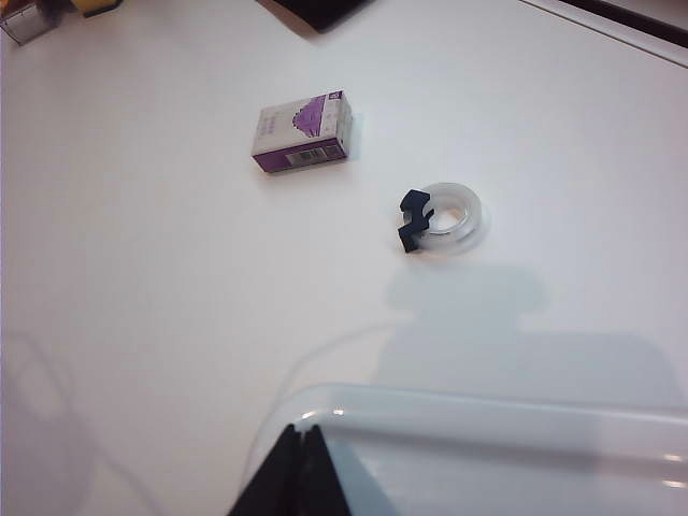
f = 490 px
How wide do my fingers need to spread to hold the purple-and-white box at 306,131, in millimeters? 56
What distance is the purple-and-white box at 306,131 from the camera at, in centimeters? 38.1
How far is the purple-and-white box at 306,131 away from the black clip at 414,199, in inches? 4.5
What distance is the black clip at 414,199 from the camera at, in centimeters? 31.9
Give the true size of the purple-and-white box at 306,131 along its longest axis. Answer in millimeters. 80
